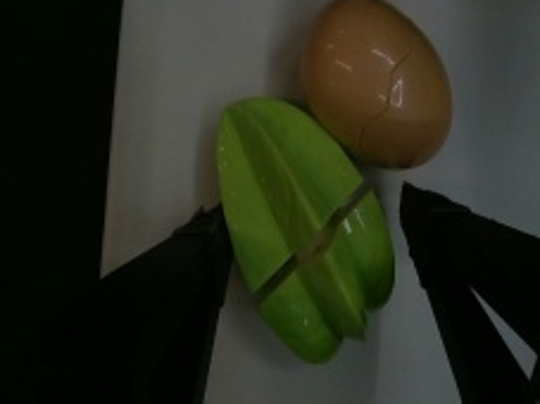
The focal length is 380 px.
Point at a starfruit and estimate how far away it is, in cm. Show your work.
Position in the image: (312, 245)
Endpoints: (236, 253), (368, 187)
Size in the image = √((368 − 236)² + (253 − 187)²) = 148 px
Real size ≈ 4.9 cm
Distance = focal length × real size ÷ size in the image = 380 × 4.9 ÷ 148 = 12.6 cm
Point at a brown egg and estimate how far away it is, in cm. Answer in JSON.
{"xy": [369, 77], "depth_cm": 12.9}
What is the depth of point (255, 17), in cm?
16.5
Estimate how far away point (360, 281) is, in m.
0.126
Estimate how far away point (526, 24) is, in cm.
18.6
